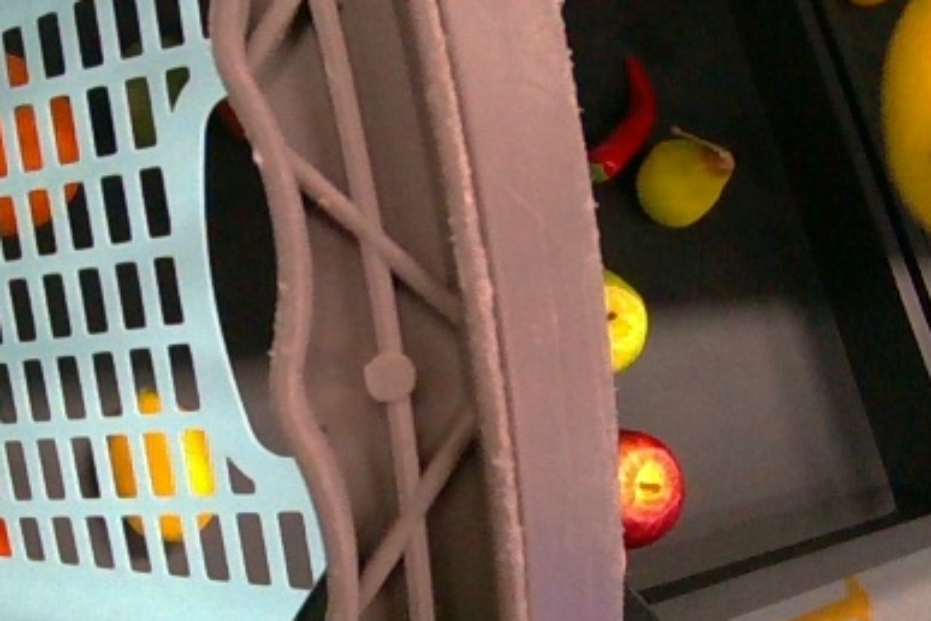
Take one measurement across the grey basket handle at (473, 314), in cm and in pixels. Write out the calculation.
Physical span ≈ 2.4 cm
Edge pixels: (270, 348), (600, 294)
Span in pixels = sqrt((600 - 270)^2 + (348 - 294)^2) = 334 px
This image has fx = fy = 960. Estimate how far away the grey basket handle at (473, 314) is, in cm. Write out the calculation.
Distance from the camera = focal length * physical span / span in pixels = 960 * 2.4 / 334 = 6.9 cm
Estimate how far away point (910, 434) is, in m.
0.86
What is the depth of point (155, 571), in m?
0.30
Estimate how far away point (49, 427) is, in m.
0.31
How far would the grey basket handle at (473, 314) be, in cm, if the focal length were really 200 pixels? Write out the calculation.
Distance from the camera = focal length * physical span / span in pixels = 200 * 2.4 / 334 = 1.4 cm
